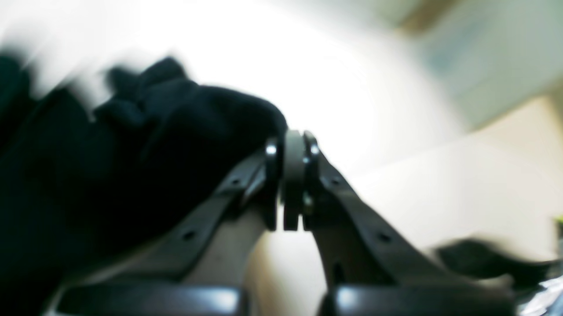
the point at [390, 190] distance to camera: 15.1 inches
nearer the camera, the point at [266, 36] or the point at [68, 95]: The point at [68, 95]
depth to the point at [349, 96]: 17.6 inches
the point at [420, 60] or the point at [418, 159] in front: The point at [418, 159]
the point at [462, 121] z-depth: 23.5 inches
